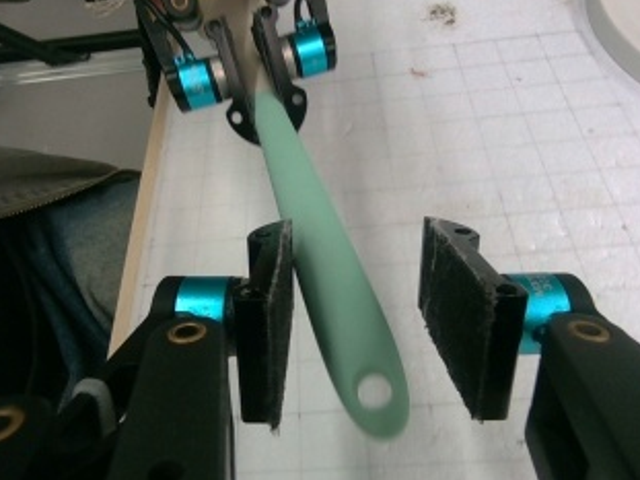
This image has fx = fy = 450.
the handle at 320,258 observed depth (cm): 9.6
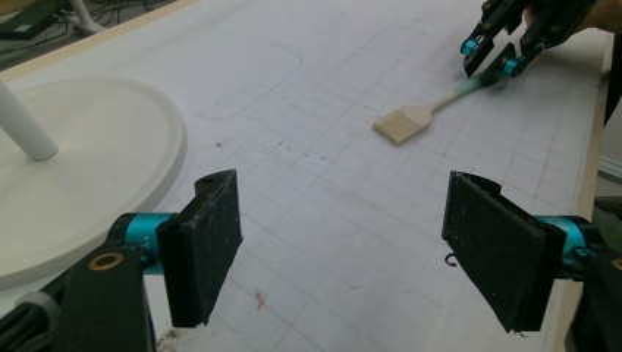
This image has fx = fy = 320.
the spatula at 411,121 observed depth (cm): 28.7
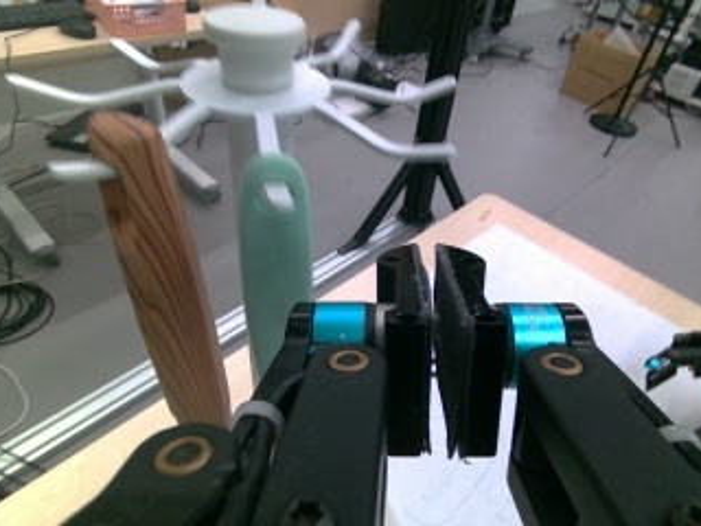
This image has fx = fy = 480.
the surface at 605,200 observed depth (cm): 202.6
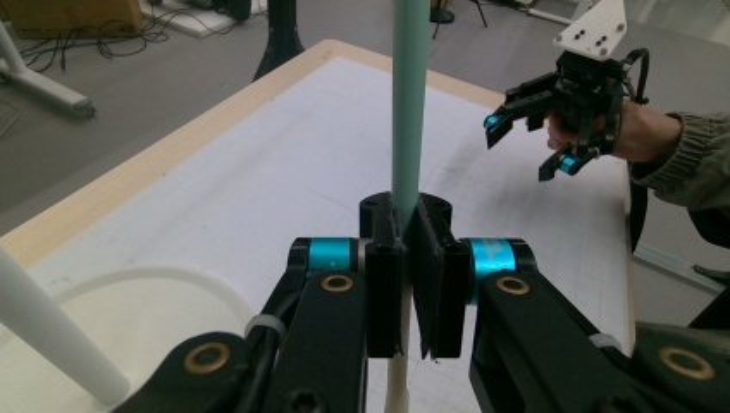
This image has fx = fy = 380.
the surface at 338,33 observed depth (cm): 226.0
